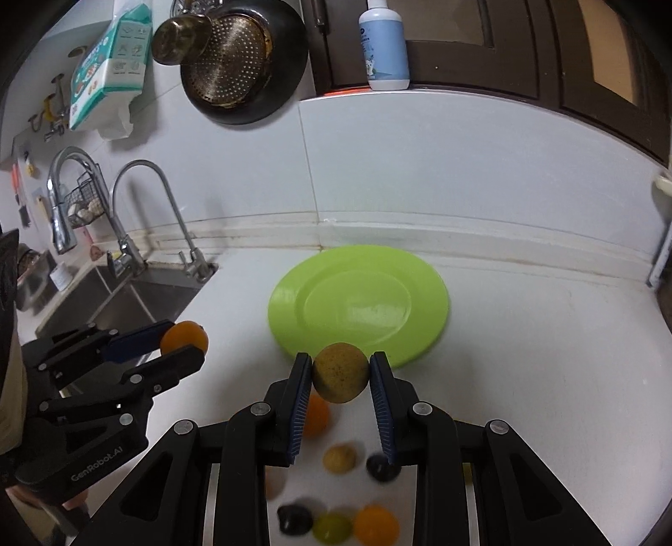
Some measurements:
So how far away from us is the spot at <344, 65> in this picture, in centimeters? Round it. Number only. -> 31
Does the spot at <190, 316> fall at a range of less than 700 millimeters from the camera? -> Yes
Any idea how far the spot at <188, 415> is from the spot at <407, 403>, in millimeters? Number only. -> 255
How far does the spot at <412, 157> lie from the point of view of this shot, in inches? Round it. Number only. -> 13
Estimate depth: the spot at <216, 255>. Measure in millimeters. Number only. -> 486
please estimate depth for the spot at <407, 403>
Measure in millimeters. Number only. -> 80
